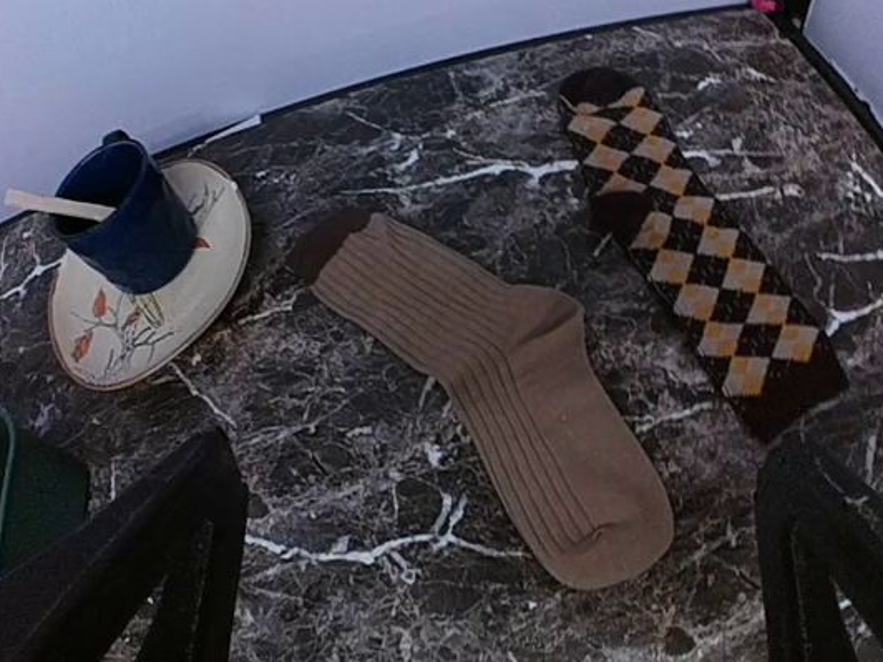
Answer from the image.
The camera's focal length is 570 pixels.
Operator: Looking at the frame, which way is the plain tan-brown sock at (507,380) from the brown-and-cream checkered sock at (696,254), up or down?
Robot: down
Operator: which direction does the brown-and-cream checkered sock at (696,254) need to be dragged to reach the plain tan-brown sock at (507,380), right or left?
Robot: left
